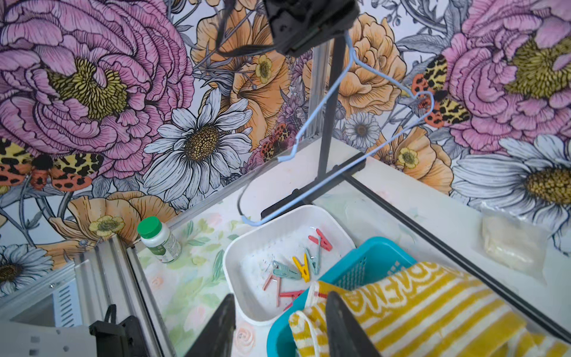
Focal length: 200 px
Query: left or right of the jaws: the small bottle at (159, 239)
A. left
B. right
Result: A
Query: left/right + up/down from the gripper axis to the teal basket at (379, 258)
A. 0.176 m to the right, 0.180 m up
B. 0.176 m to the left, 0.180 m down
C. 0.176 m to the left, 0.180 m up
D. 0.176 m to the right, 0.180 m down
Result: D
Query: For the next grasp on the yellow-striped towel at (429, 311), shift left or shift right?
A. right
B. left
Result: A
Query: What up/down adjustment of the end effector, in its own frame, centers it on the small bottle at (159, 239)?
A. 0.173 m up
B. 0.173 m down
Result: B
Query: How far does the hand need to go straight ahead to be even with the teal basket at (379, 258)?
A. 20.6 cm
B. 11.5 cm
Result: A
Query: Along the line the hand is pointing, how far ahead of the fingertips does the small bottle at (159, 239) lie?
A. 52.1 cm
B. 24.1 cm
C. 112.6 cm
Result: B
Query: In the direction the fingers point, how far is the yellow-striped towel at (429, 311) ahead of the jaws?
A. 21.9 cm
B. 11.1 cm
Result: B
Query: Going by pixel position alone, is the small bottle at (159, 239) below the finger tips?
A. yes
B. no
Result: B
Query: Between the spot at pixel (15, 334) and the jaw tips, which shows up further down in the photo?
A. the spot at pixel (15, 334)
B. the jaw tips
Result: A
